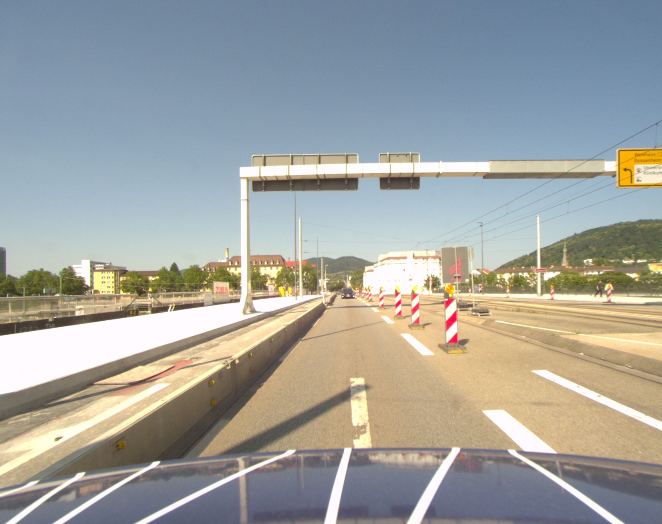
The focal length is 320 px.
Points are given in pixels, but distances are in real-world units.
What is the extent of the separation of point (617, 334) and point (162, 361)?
37.9 feet

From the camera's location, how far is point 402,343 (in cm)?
864

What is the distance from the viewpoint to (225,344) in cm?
1019

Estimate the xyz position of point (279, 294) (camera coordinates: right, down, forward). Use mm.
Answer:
(-8092, 5148, 50695)

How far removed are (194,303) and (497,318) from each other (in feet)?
62.4

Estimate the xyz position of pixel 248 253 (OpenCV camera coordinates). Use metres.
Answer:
(-4.32, -0.40, 17.21)

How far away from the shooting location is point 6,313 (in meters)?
10.5

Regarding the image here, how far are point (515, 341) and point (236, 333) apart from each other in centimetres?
978

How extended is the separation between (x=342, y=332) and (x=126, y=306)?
36.9 ft

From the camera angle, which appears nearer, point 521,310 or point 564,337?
point 564,337

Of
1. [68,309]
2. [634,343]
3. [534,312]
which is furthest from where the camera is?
[534,312]

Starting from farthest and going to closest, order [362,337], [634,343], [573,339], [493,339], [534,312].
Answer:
[534,312] > [362,337] > [493,339] > [573,339] > [634,343]

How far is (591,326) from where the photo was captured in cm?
929

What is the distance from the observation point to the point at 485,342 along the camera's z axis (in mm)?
8411

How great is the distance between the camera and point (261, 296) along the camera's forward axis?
40060 mm

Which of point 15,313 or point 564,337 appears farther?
point 15,313

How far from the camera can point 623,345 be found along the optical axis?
6.57 meters

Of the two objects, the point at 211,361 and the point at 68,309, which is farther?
the point at 68,309

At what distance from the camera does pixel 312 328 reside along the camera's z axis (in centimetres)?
1244

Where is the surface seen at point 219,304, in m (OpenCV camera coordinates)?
(-9.11, 3.53, 26.65)

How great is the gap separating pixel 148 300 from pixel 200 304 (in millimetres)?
5923

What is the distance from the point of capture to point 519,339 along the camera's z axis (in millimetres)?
8341

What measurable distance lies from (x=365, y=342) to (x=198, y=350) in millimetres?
4855
